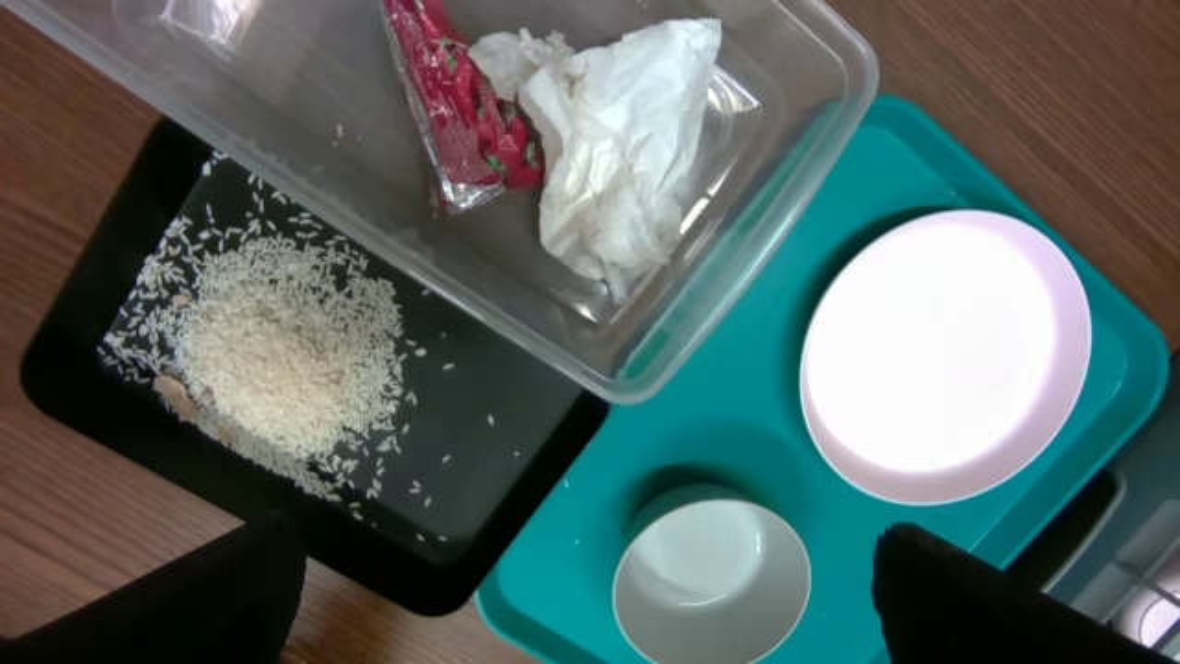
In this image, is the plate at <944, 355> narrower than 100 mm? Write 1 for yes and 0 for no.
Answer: 0
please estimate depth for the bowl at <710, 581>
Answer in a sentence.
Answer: The bowl at <710, 581> appears at a camera distance of 409 mm.
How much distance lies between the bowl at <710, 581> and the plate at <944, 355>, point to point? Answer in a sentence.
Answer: Between the bowl at <710, 581> and the plate at <944, 355>, the distance is 216 mm.
